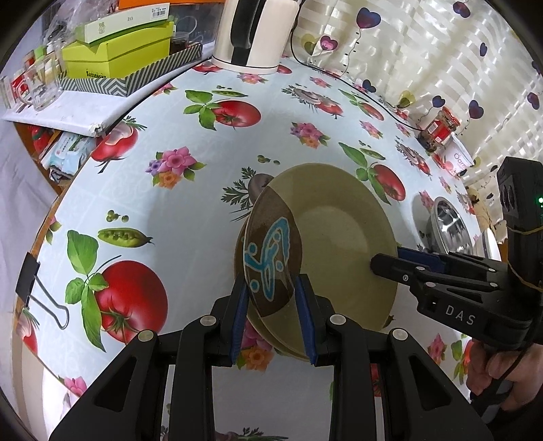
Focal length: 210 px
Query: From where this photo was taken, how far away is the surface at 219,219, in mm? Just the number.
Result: 178
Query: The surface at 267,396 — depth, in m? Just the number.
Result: 0.123
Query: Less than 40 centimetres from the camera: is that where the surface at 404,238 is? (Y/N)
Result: Y
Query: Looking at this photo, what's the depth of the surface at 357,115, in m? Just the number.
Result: 0.354
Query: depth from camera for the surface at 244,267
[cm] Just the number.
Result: 11.7
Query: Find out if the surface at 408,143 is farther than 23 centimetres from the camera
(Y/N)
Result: Y
